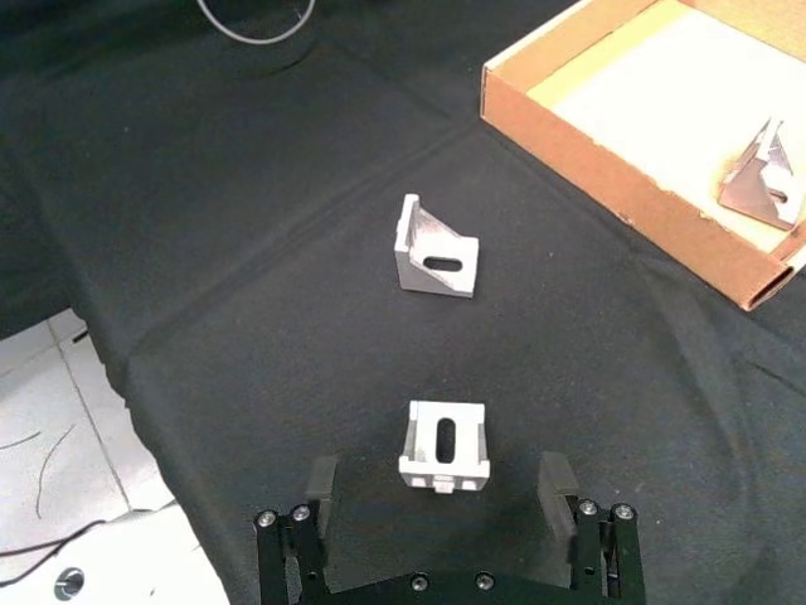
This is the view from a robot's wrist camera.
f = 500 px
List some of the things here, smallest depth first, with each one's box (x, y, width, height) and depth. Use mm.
1. silver metal corner bracket: [398, 401, 92, 93], 194 mm
2. silver metal corner bracket: [719, 118, 86, 111], 258 mm
3. silver metal corner bracket: [394, 194, 85, 103], 278 mm
4. brown cardboard box: [481, 0, 325, 310], 327 mm

